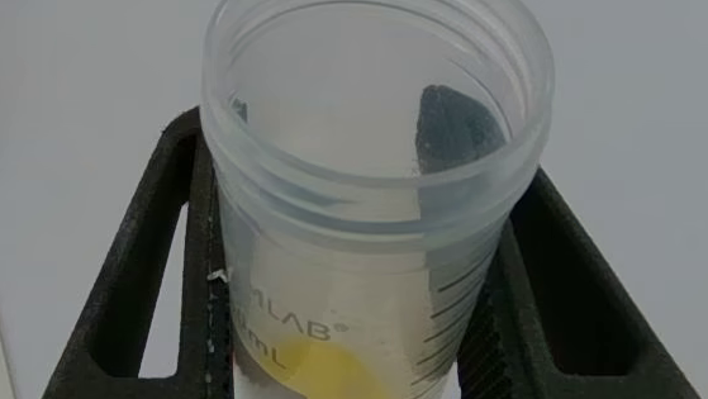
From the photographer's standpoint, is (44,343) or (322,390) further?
(44,343)

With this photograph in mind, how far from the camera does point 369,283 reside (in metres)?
0.093

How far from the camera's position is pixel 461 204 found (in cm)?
9.0

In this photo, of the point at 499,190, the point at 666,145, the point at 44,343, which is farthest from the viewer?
the point at 44,343

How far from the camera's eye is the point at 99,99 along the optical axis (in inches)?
15.28

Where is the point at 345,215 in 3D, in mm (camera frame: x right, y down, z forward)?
(-1, 2, 88)

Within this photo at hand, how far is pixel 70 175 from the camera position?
39.2cm

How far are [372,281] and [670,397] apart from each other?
0.103 ft

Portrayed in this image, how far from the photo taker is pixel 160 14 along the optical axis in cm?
37.7

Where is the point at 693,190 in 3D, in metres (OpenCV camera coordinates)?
(0.107, -0.003, 0.276)

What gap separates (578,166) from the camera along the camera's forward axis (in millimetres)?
291

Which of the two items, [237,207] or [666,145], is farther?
[666,145]

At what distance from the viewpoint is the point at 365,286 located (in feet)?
0.309

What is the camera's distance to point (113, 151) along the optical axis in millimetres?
380

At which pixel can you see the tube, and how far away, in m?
(369,202), 0.087 m

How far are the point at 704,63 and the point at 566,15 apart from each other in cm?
4.8

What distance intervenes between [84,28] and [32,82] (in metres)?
0.043

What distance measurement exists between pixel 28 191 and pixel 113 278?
0.342m
